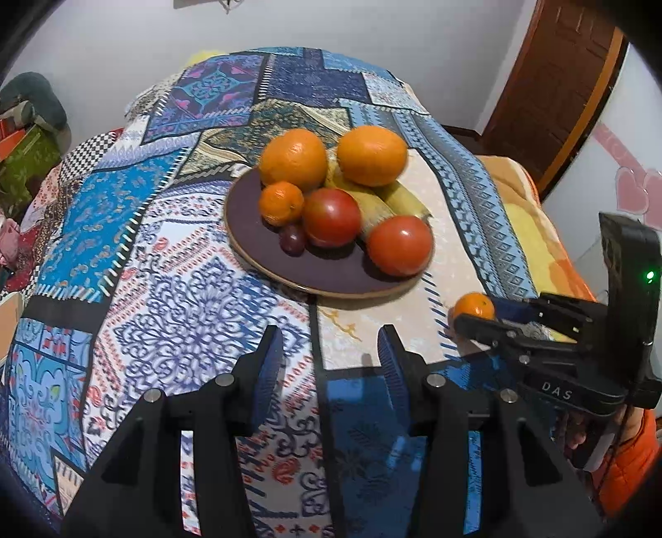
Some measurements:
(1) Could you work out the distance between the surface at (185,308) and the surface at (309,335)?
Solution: Around 9.3cm.
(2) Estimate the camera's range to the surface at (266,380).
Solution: Roughly 9.0cm.
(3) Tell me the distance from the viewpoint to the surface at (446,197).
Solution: Around 28.0cm.
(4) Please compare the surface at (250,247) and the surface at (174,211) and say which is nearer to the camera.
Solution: That's the surface at (250,247).
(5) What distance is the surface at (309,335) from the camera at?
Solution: Approximately 16.0cm.
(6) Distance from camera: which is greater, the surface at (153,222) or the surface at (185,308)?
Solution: The surface at (153,222), it's more distant.
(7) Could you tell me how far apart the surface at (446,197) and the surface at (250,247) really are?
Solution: 23.4cm or so.
